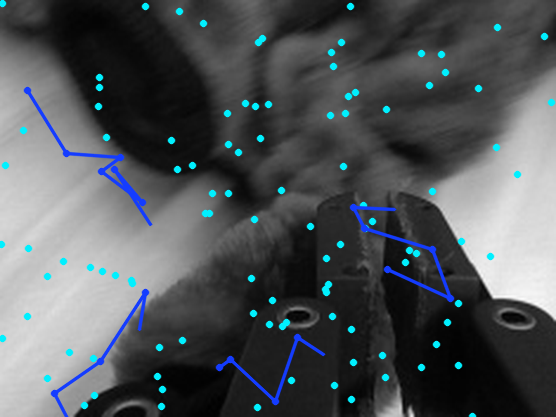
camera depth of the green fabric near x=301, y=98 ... 15 cm
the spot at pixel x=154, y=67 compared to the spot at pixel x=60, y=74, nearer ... The spot at pixel x=154, y=67
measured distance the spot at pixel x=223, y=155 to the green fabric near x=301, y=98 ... 3 cm
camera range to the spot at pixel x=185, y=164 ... 14 cm
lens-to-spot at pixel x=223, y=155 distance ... 15 cm
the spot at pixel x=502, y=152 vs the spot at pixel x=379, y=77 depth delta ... 3 cm
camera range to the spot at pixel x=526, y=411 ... 5 cm
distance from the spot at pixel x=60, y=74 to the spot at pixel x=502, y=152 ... 16 cm
